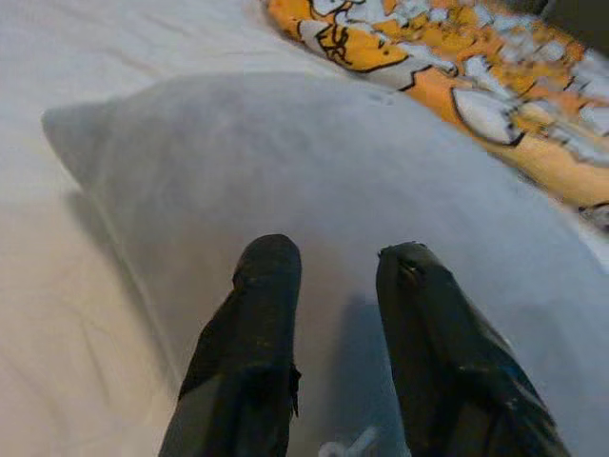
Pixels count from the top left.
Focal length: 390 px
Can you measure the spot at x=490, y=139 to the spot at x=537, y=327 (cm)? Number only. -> 42.0
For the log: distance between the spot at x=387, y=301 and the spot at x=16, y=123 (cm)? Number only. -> 39.4
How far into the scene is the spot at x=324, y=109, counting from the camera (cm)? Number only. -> 19.8
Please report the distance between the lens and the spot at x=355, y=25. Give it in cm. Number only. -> 68.7
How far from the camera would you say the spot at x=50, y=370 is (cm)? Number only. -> 22.1
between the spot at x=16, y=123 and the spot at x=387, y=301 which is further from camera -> spot at x=16, y=123
